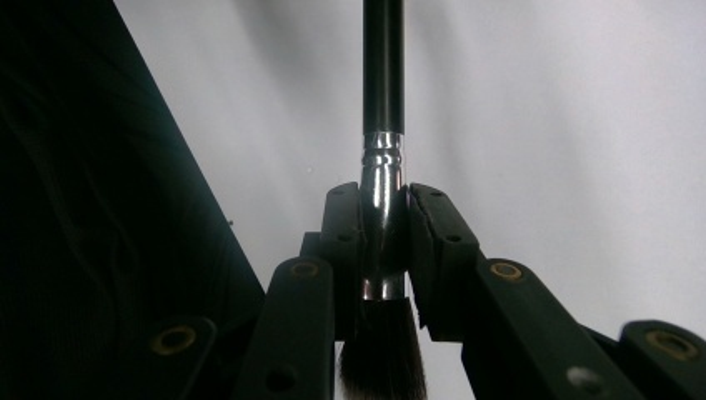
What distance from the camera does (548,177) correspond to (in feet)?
0.62

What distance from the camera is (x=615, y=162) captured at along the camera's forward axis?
0.611 feet

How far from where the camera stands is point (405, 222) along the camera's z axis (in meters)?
0.09

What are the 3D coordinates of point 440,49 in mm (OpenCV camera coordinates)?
(45, -76, 182)

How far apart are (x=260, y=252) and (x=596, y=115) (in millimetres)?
193

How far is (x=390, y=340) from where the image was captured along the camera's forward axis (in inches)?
3.22

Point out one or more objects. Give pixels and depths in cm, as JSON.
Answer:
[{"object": "bristles", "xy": [383, 359], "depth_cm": 8.0}, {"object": "black brush", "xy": [383, 75], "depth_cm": 8.5}]

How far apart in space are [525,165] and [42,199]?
28.3 cm

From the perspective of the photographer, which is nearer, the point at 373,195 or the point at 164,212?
the point at 373,195

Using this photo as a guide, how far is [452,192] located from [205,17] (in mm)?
158

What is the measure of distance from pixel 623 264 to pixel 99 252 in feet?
1.03

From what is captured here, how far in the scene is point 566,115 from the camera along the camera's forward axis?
184 millimetres

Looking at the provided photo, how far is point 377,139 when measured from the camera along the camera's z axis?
8.5cm

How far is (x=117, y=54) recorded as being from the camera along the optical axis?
0.778 feet

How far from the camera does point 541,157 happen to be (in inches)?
7.41

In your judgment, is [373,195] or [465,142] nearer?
[373,195]

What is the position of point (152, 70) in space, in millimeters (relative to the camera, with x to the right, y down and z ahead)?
(-108, -70, 194)

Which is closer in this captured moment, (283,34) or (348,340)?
(348,340)
